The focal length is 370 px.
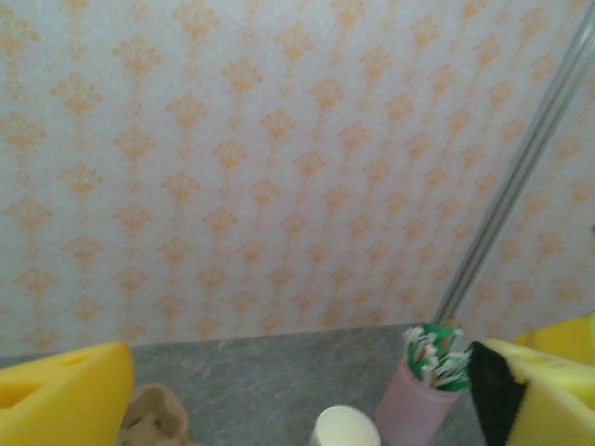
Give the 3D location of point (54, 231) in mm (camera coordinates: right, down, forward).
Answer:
(-370, 12, 562)

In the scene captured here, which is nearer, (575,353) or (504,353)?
(504,353)

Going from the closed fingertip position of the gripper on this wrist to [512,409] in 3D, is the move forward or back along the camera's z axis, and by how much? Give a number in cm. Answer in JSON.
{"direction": "back", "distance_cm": 1.9}

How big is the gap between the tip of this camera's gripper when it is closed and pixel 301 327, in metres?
0.782

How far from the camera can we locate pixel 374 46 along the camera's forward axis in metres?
0.580

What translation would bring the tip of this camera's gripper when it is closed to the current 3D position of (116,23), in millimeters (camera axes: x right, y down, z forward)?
(-225, -289, 366)

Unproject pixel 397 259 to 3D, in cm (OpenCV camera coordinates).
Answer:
(24.1, 8.3, 84.2)

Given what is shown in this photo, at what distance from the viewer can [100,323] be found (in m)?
0.669

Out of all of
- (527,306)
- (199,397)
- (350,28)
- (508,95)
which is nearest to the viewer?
(350,28)

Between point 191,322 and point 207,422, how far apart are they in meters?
0.194

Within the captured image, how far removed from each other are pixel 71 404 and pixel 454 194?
83.1cm

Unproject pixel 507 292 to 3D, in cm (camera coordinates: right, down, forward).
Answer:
(49.1, 15.7, 83.2)

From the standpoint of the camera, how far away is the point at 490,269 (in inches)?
34.39

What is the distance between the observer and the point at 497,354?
80mm

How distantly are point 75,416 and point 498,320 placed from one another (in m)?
0.957

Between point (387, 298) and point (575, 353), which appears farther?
point (387, 298)

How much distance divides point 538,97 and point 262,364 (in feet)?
2.566

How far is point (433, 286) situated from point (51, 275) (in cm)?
83.3

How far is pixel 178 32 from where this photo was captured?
19.11 inches

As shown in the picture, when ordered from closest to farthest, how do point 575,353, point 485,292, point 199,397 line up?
point 575,353 < point 199,397 < point 485,292

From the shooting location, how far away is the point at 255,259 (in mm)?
713

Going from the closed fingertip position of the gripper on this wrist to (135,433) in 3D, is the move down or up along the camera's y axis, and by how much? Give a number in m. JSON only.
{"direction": "down", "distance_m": 0.264}

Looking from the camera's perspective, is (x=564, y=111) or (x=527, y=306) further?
(x=527, y=306)

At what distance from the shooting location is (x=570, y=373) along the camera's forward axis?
7.0 centimetres

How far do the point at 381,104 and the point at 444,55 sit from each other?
0.136 metres

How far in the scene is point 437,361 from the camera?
55.5cm

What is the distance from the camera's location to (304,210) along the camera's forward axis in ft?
2.274
